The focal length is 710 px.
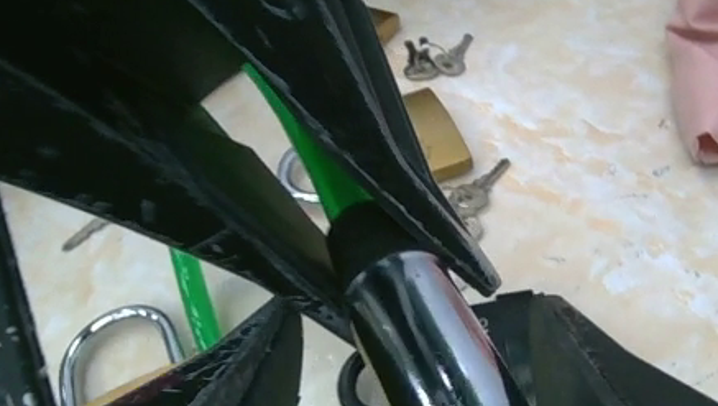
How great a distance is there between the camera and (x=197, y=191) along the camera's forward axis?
12.5cm

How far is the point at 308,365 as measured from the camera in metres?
0.321

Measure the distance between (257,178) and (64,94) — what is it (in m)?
0.053

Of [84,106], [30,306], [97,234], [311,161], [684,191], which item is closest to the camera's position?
[84,106]

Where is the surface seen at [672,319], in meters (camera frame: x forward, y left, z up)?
(0.301, -0.140, -0.052)

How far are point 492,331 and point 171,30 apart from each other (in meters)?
0.191

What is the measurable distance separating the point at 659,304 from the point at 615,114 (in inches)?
5.19

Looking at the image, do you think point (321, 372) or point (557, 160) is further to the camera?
point (557, 160)

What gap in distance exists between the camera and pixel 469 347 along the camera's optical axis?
0.397ft

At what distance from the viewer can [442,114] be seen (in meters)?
0.398

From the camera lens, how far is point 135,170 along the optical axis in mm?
119

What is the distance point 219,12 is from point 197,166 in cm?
3.4

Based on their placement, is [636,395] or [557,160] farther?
[557,160]

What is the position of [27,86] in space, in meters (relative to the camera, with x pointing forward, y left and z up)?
(0.105, 0.046, 0.016)

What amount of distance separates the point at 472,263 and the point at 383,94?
0.047 meters

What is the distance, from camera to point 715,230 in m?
0.328

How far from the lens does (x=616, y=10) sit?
46.1cm

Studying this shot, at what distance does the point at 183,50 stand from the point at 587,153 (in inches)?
11.09

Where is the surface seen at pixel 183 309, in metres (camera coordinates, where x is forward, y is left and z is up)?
(0.357, 0.084, -0.052)

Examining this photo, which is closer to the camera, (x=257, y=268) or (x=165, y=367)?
(x=257, y=268)

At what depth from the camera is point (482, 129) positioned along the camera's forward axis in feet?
1.334

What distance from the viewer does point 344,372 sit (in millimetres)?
302

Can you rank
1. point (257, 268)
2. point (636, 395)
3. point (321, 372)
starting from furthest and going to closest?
point (321, 372)
point (257, 268)
point (636, 395)
